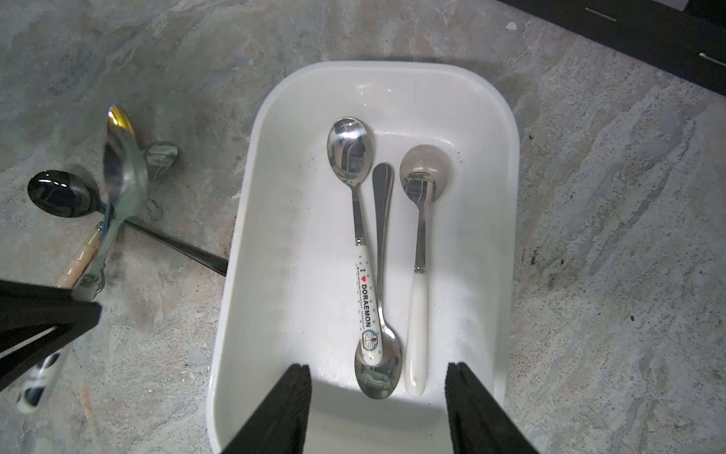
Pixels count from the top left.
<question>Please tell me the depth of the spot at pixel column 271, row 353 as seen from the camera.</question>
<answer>Looks like 0.208 m.</answer>
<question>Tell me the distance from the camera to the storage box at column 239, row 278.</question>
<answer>About 0.172 m from the camera.</answer>
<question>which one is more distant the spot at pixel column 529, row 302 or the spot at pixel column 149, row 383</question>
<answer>That's the spot at pixel column 149, row 383.</answer>
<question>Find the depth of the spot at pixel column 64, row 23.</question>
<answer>Looks like 0.287 m.</answer>
